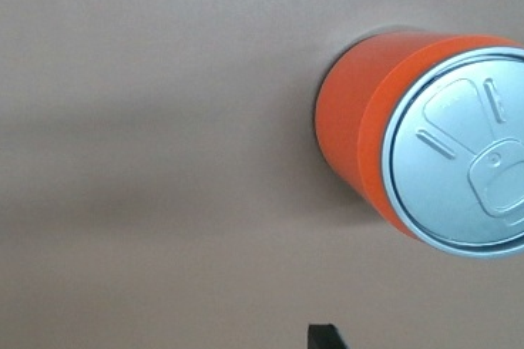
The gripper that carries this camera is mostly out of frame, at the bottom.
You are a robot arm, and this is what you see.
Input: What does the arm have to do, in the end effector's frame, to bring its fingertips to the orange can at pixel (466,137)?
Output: 227 millimeters right, 27 millimeters up, 252 millimeters forward
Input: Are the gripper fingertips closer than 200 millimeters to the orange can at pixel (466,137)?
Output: Nope
